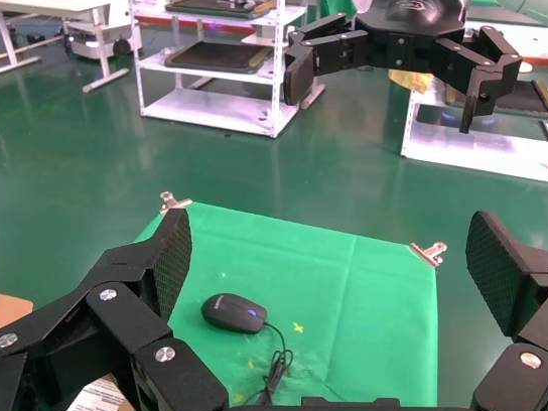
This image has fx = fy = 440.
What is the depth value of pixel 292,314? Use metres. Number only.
0.734
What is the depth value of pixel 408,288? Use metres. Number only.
0.787
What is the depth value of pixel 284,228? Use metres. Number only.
0.923
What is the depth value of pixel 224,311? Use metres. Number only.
0.710
